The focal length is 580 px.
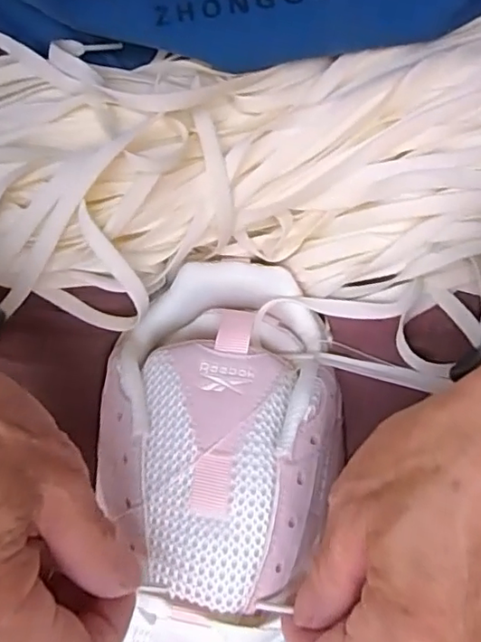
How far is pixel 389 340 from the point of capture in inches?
10.77

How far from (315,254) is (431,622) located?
0.165 meters

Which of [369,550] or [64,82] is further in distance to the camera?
[64,82]

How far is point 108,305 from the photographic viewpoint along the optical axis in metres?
0.295

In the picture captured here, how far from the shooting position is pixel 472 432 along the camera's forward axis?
171mm

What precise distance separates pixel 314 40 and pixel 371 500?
195 millimetres

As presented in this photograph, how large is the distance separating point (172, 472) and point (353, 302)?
0.115 metres

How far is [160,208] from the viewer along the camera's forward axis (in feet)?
0.856

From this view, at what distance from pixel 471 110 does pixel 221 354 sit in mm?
153

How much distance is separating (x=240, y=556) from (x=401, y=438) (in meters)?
0.089

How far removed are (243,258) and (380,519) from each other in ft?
0.526

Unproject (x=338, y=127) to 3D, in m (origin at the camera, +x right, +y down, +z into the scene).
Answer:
(0.044, -0.087, 0.251)

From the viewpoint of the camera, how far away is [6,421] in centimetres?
17.5

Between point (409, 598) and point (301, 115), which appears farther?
point (301, 115)

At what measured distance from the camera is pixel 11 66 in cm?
27.3

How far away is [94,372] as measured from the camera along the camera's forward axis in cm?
28.9

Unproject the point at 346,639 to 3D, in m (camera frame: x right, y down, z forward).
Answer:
(0.033, 0.097, 0.190)

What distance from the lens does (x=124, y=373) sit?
259 mm

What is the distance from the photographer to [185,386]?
0.254 meters

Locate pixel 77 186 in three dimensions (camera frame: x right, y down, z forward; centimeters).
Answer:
(-6.9, -5.8, 24.0)
